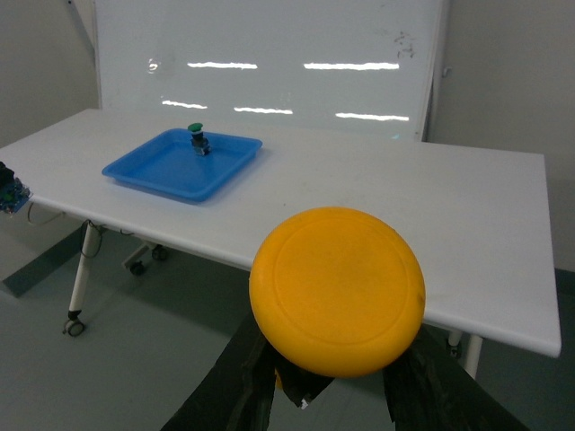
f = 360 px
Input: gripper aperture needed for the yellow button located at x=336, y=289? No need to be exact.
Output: 4 centimetres.
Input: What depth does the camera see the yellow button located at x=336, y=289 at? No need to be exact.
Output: 7 centimetres.
